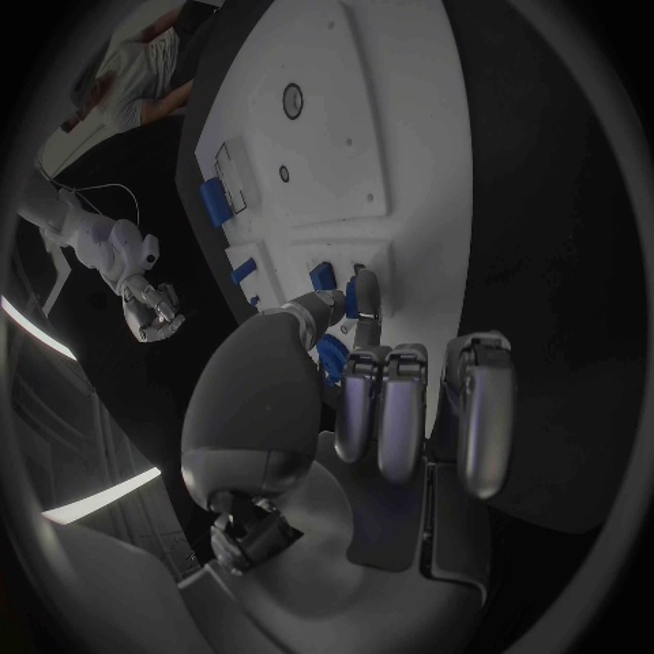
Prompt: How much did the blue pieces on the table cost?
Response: I can't tell their cost from the photo.

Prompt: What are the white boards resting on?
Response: The white table

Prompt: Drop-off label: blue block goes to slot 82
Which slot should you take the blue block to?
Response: Slot 82

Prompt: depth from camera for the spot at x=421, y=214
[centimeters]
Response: That's 9.5 cm.

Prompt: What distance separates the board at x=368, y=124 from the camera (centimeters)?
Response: I'd say 7.8 cm.

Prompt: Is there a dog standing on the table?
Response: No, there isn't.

